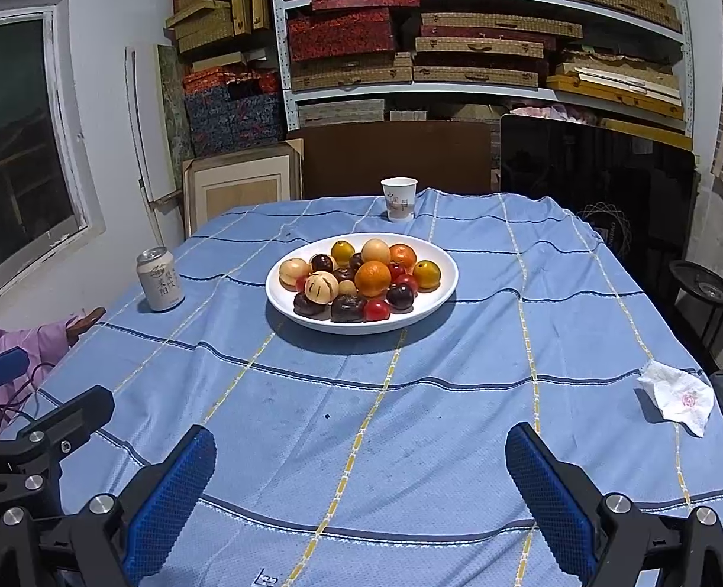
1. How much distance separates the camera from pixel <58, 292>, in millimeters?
It's 1072 millimeters away.
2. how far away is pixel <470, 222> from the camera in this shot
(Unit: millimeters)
It's about 715 millimeters away.
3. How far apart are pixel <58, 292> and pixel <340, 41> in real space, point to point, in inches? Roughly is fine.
Roughly 59 inches in a straight line.
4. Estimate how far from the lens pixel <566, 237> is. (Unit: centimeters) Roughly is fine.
It's 61 centimeters away.
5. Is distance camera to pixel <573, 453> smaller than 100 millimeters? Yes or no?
no
